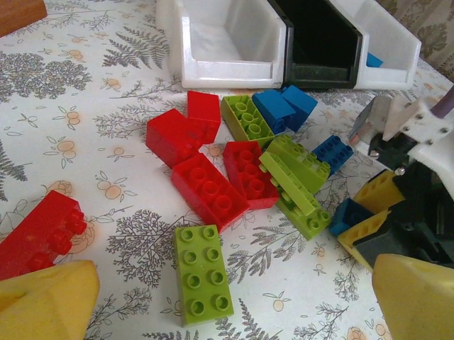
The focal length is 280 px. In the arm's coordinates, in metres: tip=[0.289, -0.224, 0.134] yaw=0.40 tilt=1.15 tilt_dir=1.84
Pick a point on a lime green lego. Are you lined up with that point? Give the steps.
Lime green lego: pixel (206, 297)
Where the gripper would land if lowered vertically: (190, 324)
Offset right in the image ~ 0.009 m
Offset up in the image ~ 0.017 m
Image right, in the arm's axes = (cos(yaw), sin(yaw)) = (cos(0.40), sin(0.40)) = (0.921, 0.389)
Image up, in the arm's axes = (-sin(yaw), cos(yaw)) = (-0.389, 0.921)
Move = offset right * image right + offset up * image up = 0.009 * (0.921, 0.389) + 0.017 * (-0.389, 0.921) = (0.002, 0.019) m
Goal = tip + move = (0.289, -0.224) + (0.002, 0.019) = (0.291, -0.205) m
Distance to move = sqrt(0.002**2 + 0.019**2) = 0.019 m
Lined up (within 0.02 m)? 0.019 < 0.02, so yes
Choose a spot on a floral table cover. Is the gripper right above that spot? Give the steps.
Floral table cover: pixel (86, 77)
Where the gripper would land if lowered vertically: (190, 324)
Offset right in the image ~ -0.127 m
Offset up in the image ~ 0.225 m
Image right, in the arm's axes = (cos(yaw), sin(yaw)) = (cos(0.40), sin(0.40)) = (0.921, 0.389)
Image up, in the arm's axes = (-sin(yaw), cos(yaw)) = (-0.389, 0.921)
Move = offset right * image right + offset up * image up = -0.127 * (0.921, 0.389) + 0.225 * (-0.389, 0.921) = (-0.204, 0.158) m
Goal = tip + move = (0.289, -0.224) + (-0.204, 0.158) = (0.085, -0.066) m
Distance to move = sqrt((-0.204)**2 + 0.158**2) = 0.258 m
Lined up (within 0.02 m)? 0.258 >= 0.02, so no
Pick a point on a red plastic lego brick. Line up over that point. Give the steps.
Red plastic lego brick: pixel (30, 249)
Where the gripper would land if lowered vertically: (190, 324)
Offset right in the image ~ -0.096 m
Offset up in the image ~ 0.032 m
Image right, in the arm's axes = (cos(yaw), sin(yaw)) = (cos(0.40), sin(0.40)) = (0.921, 0.389)
Image up, in the arm's axes = (-sin(yaw), cos(yaw)) = (-0.389, 0.921)
Move = offset right * image right + offset up * image up = -0.096 * (0.921, 0.389) + 0.032 * (-0.389, 0.921) = (-0.101, -0.008) m
Goal = tip + move = (0.289, -0.224) + (-0.101, -0.008) = (0.188, -0.232) m
Distance to move = sqrt((-0.101)**2 + (-0.008)**2) = 0.101 m
Lined up before the move (within 0.02 m)? 0.101 >= 0.02, so no
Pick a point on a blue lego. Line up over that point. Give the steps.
Blue lego: pixel (333, 152)
Where the gripper would land if lowered vertically: (190, 324)
Offset right in the image ~ 0.140 m
Offset up in the image ~ 0.170 m
Image right, in the arm's axes = (cos(yaw), sin(yaw)) = (cos(0.40), sin(0.40)) = (0.921, 0.389)
Image up, in the arm's axes = (-sin(yaw), cos(yaw)) = (-0.389, 0.921)
Move = offset right * image right + offset up * image up = 0.140 * (0.921, 0.389) + 0.170 * (-0.389, 0.921) = (0.063, 0.211) m
Goal = tip + move = (0.289, -0.224) + (0.063, 0.211) = (0.352, -0.013) m
Distance to move = sqrt(0.063**2 + 0.211**2) = 0.220 m
Lined up before the move (within 0.02 m)? 0.220 >= 0.02, so no
